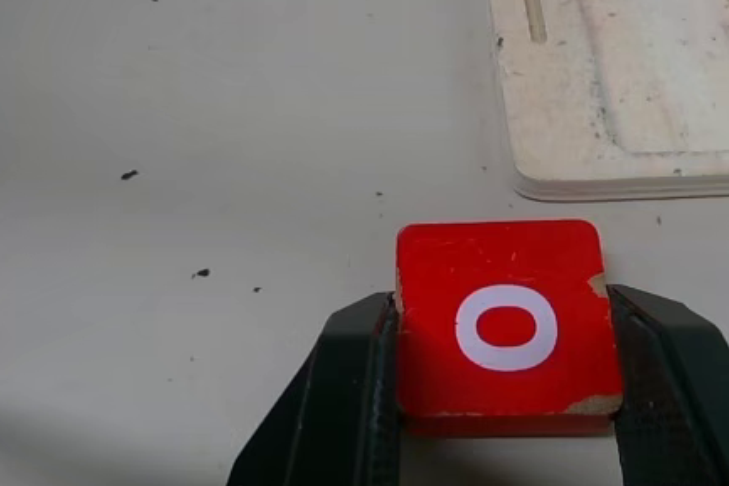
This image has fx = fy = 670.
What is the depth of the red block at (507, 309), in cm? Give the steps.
True size ≈ 3.0 cm
Edges: (505, 222), (511, 434)
Size in the image = sqrt((511 - 505)^2 + (434 - 222)^2) = 212 px
Depth = focal length * true size / size in the image = 670 * 3.0 / 212 = 9.5 cm
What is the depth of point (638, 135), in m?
0.12
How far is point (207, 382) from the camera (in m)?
0.10
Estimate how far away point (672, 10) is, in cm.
13.2
